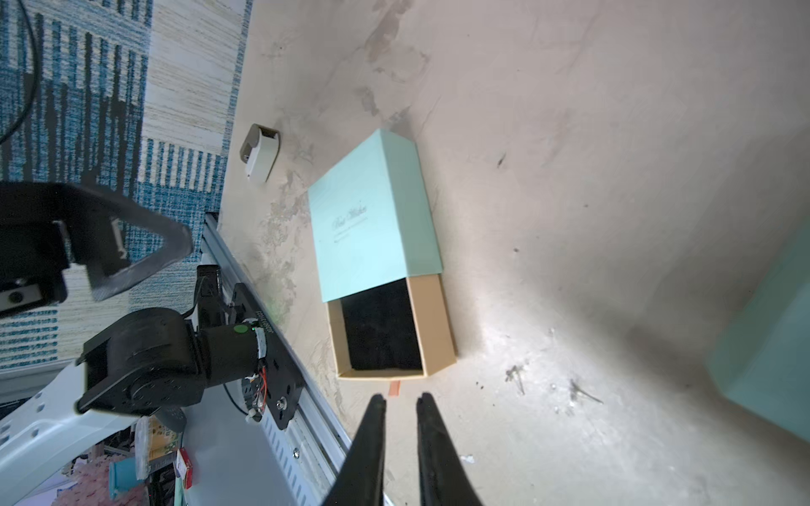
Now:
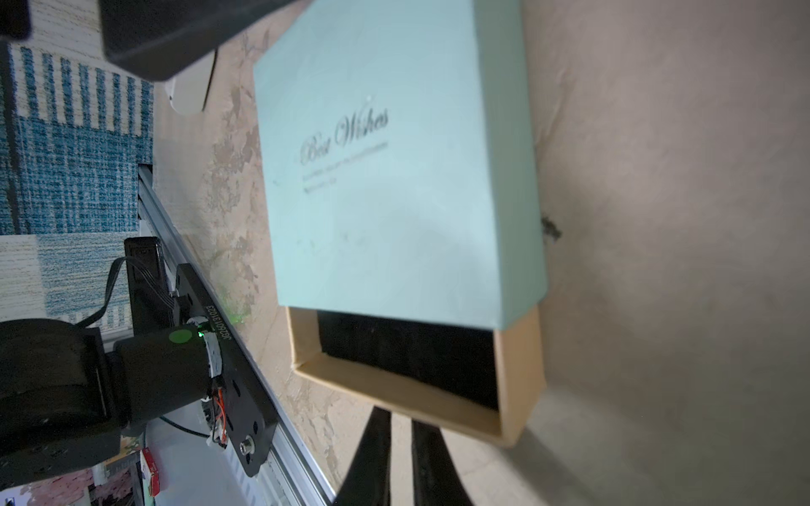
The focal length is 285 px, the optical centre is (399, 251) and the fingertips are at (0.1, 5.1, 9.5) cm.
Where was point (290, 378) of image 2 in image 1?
[314, 349]
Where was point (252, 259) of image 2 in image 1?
[293, 275]
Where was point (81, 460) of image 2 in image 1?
[183, 401]
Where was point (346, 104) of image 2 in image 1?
[351, 198]
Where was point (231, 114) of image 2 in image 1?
[285, 185]
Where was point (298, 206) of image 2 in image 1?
[331, 250]
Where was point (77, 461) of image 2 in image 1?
[181, 401]
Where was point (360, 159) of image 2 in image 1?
[357, 225]
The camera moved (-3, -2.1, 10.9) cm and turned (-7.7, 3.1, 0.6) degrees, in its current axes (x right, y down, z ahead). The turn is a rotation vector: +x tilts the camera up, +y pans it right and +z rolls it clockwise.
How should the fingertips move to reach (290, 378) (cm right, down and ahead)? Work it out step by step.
Match in image 1: (314, 349)
Lens distortion: small
With the camera's turn undone = (314, 349) rotated by (7.7, -3.1, -0.6) degrees = (301, 310)
Disparity in y = 310 - 378 = -68 px
Pixels from centre = 310 - 251 = 59 px
Depth = (focal length * move down - pixels from centre * move ahead) / disparity = (285 * (-2.1) - 59 * 10.9) / (-68) = (-598.5 - 643.1) / (-68) = -1241.6 / (-68) = 18.3 cm
Right of the camera ≈ -7.0 cm
Down from the camera ≈ 7.6 cm
From the fingertips = (right, down, depth) - fingertips = (-7.0, 7.6, 18.3) - (0.1, 5.1, 9.5) = (-7.1, 2.5, 8.8) cm
Between the fingers? no
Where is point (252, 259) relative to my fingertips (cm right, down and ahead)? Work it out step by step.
Match in image 1: (293, 275)
Lens distortion: small
With the camera's turn undone = (293, 275) rotated by (7.7, -3.1, -0.6) degrees = (275, 238)
Disparity in x = 275 - 252 = 23 px
Pixels from centre = 275 - 399 = -124 px
Depth = (focal length * move right - pixels from centre * move ahead) / disparity = (285 * (-3) - (-124) * 10.9) / 23 = (-855 - (-1351.6)) / 23 = 496.6 / 23 = 21.6 cm
Right of the camera = (x - centre x) * depth / focal length = (252 - 399) * 21.6 / 285 = -11.1 cm
Down from the camera = (y - centre y) * depth / focal length = (259 - 251) * 21.6 / 285 = 0.6 cm
From the fingertips = (right, down, depth) - fingertips = (-11.1, 0.6, 21.6) - (0.1, 5.1, 9.5) = (-11.2, -4.5, 12.1) cm
Between the fingers? no
